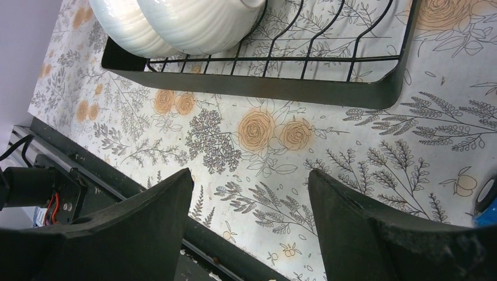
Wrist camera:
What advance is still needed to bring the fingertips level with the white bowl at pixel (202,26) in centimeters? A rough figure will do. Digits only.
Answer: 11
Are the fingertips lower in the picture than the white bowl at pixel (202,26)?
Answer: yes
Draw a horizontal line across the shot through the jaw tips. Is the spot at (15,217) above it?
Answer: no
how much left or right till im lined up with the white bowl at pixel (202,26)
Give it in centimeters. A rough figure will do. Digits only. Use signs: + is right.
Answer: -4
